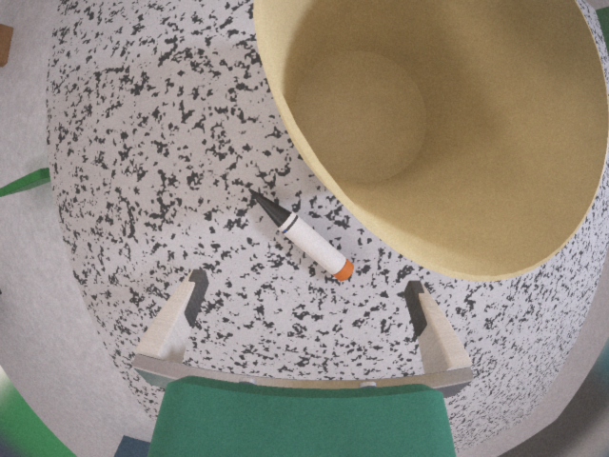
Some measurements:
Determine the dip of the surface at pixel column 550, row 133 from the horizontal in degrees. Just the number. 89
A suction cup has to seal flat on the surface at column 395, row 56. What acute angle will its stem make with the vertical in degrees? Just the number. 82
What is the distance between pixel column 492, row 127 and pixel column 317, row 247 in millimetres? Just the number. 152
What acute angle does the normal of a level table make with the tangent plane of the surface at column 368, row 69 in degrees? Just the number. 90
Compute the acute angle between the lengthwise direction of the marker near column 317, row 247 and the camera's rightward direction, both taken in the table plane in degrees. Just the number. 42
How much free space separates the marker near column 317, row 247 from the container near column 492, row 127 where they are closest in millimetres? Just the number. 40
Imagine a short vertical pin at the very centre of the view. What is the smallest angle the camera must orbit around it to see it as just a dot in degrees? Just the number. 16
